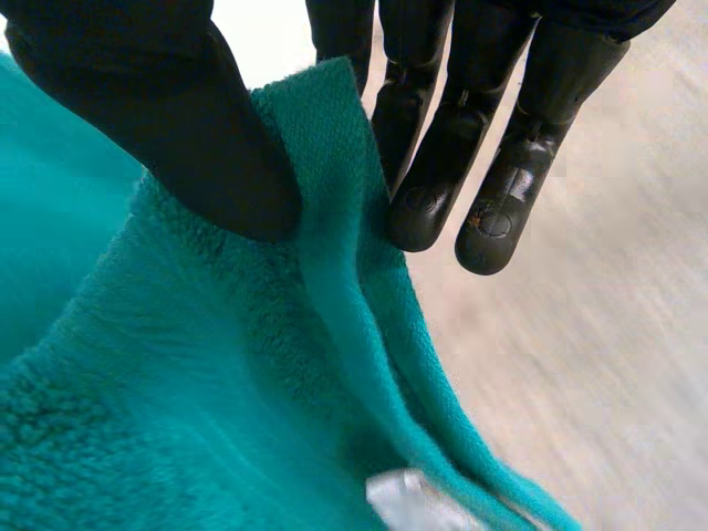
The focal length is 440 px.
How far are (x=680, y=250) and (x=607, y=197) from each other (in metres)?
0.10

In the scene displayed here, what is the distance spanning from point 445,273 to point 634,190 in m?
0.27

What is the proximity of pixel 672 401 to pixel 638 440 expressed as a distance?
0.188 feet

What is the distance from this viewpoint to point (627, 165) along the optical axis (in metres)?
0.56

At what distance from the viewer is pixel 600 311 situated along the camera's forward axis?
537 millimetres

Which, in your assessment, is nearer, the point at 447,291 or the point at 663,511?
the point at 663,511

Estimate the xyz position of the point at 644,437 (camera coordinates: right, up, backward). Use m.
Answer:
(0.329, -0.197, -0.483)

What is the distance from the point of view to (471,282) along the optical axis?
2.054 feet

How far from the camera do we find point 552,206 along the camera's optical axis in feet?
1.96

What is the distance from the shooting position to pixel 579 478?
50.2cm

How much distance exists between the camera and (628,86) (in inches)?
23.19

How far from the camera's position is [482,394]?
1.898ft

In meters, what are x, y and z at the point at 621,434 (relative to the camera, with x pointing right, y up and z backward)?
(0.310, -0.197, -0.493)

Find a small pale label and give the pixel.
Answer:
[416,500]

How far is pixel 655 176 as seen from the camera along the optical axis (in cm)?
54.5

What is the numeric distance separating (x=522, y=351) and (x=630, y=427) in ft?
0.46
